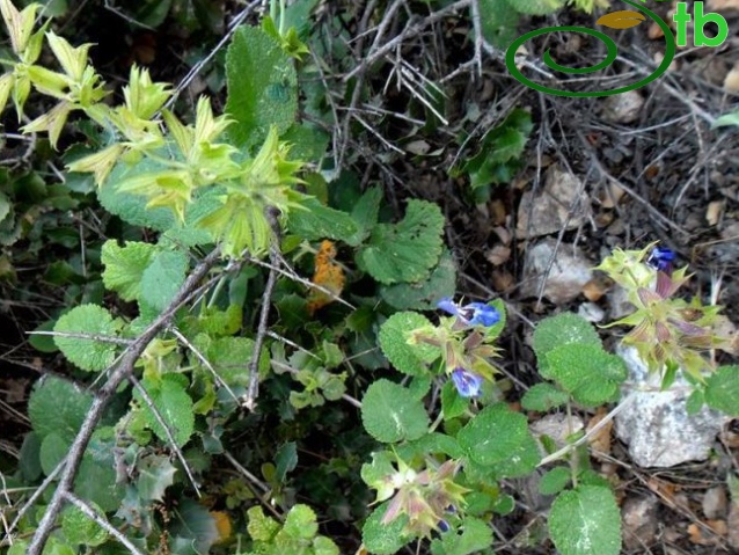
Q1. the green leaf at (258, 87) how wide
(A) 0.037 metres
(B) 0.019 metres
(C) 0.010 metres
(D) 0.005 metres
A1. A

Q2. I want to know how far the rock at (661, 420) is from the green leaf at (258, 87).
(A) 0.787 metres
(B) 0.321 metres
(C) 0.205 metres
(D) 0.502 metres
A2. B

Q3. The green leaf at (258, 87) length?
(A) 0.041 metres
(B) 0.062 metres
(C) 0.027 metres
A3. B

